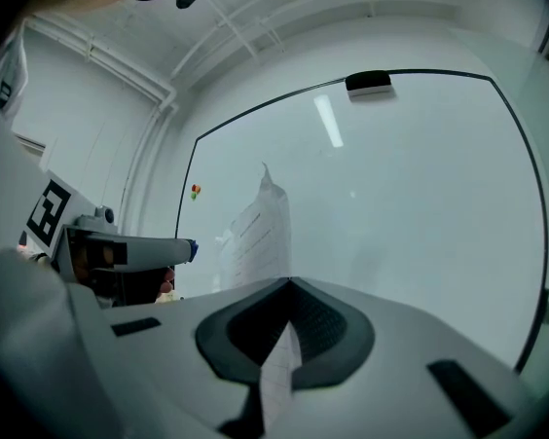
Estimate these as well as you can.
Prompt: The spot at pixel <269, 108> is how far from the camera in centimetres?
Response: ~39 centimeters

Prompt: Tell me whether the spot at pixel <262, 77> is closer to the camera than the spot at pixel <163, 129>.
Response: Yes

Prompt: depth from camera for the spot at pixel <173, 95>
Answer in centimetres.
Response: ~123 centimeters

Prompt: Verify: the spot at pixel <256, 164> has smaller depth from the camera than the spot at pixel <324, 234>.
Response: No

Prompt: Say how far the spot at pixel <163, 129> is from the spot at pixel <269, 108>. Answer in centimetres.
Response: ~198 centimeters

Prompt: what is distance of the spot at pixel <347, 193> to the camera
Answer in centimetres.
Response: ~24 centimeters

